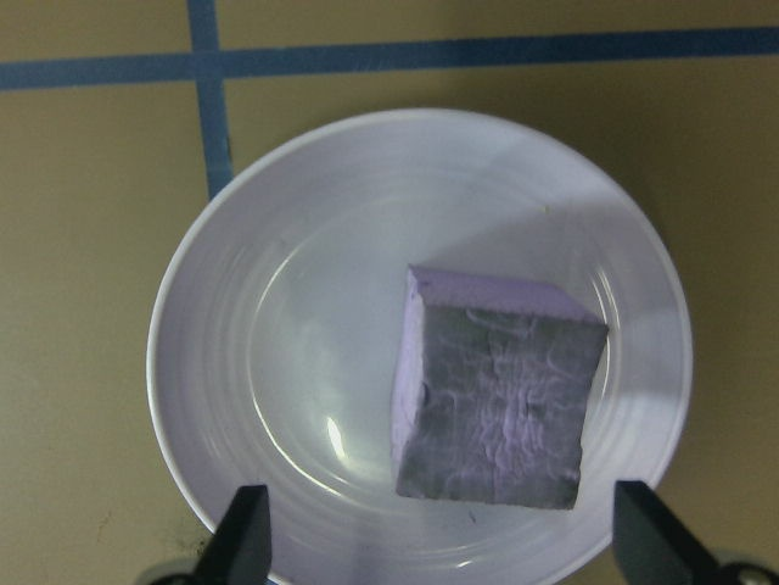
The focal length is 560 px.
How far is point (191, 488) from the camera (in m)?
0.217
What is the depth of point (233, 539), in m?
0.117
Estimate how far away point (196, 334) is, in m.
0.213
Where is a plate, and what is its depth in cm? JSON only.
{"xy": [274, 335], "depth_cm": 22.4}
